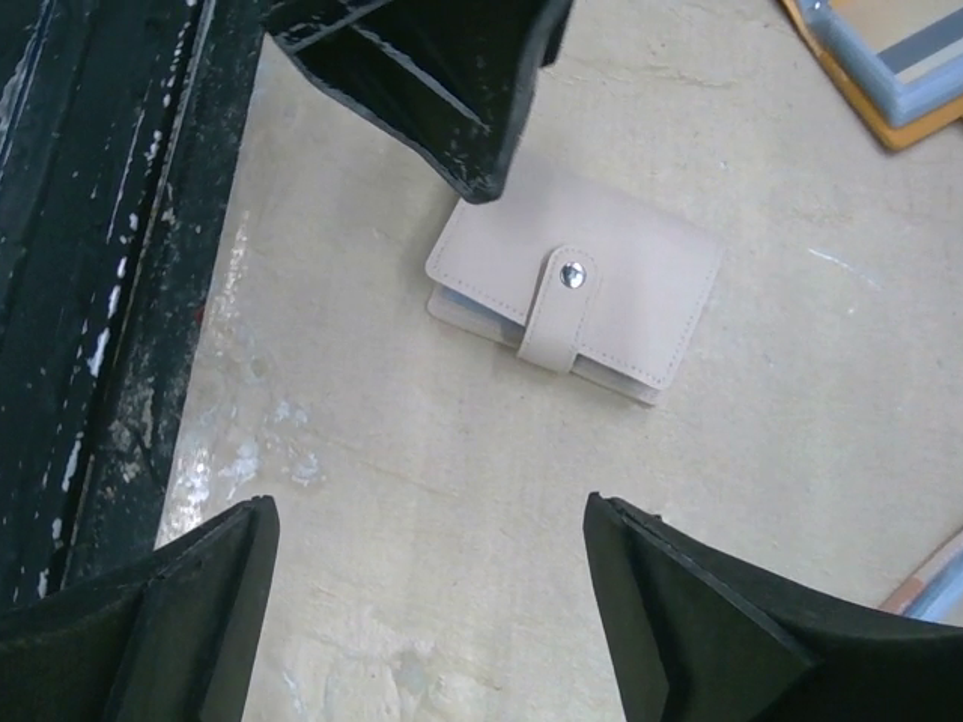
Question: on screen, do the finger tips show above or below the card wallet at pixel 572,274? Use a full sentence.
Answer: In the photo, the finger tips are below the card wallet at pixel 572,274.

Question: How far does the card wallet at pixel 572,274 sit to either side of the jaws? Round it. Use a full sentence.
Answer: Lining my fingers up with the card wallet at pixel 572,274 takes a sideways move of 2in to the right.

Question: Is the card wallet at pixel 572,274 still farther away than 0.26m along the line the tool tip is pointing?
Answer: No.

